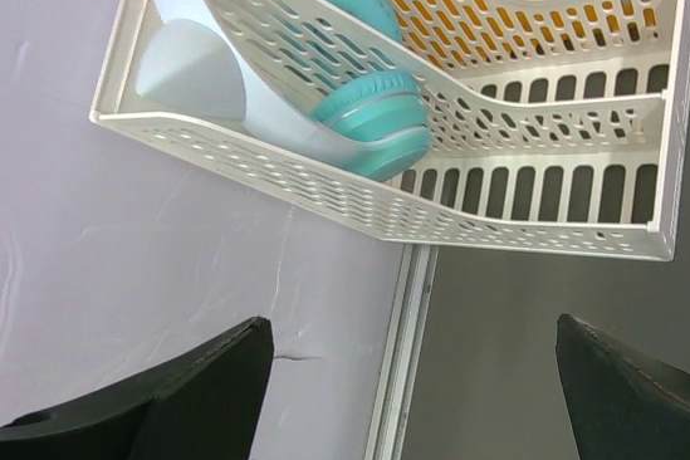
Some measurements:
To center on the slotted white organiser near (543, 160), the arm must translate right.
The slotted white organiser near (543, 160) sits sixteen inches from the camera.
